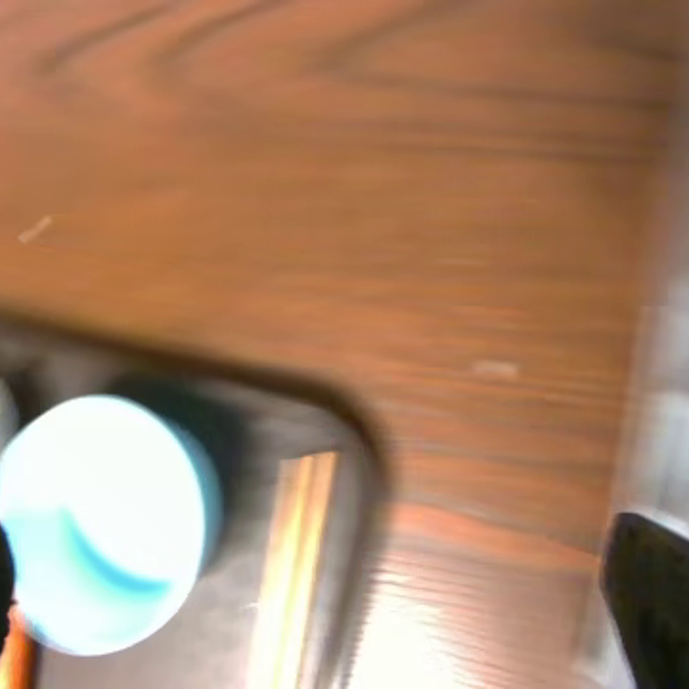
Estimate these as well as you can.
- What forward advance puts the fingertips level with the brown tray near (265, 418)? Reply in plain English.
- Approx. 20.9 cm.
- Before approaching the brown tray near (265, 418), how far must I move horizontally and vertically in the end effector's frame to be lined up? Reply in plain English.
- You'd move 1.7 cm left and 10.1 cm down.
